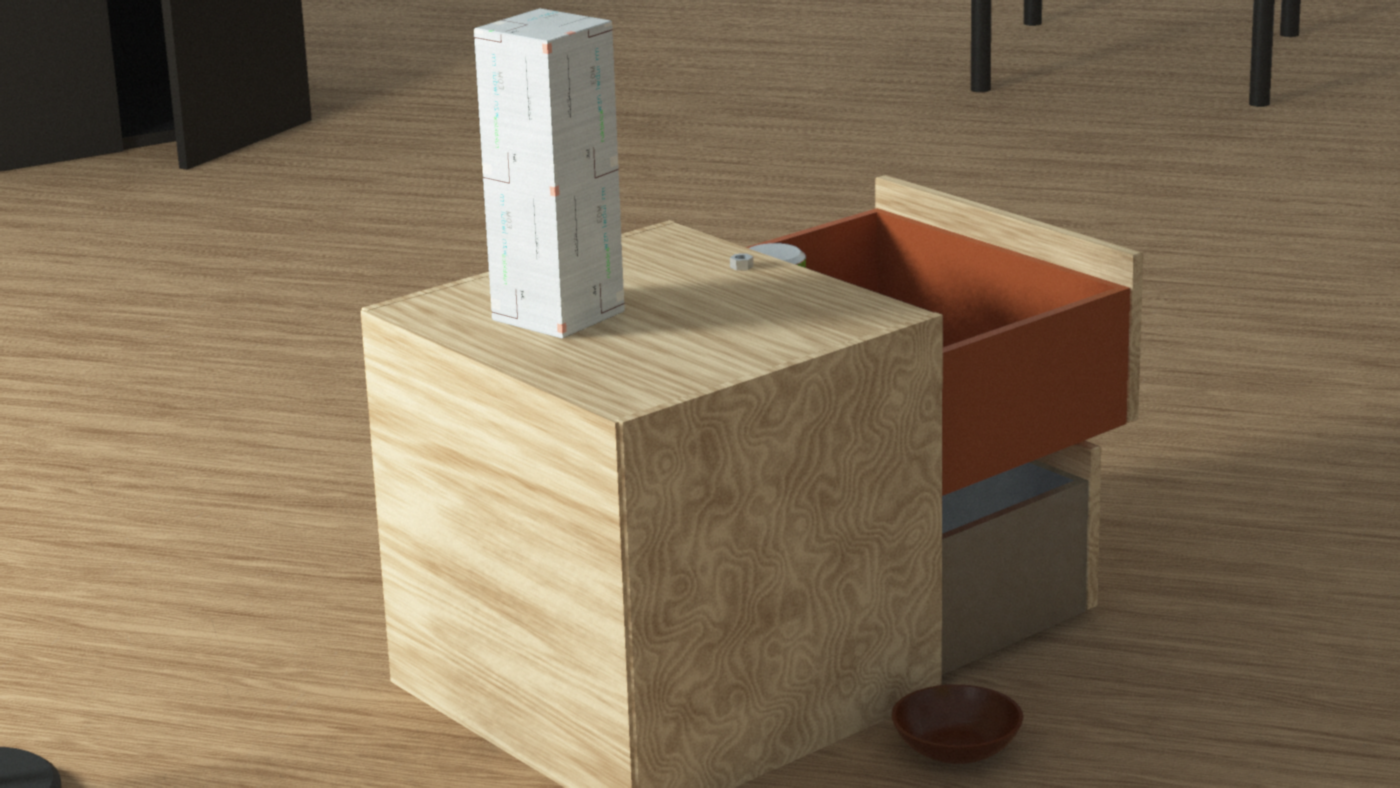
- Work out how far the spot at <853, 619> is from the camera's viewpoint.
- 6.7 ft
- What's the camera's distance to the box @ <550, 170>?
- 6.4 ft
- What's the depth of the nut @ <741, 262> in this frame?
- 7.0 ft
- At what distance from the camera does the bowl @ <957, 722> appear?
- 6.9 ft
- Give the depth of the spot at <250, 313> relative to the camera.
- 9.9 ft
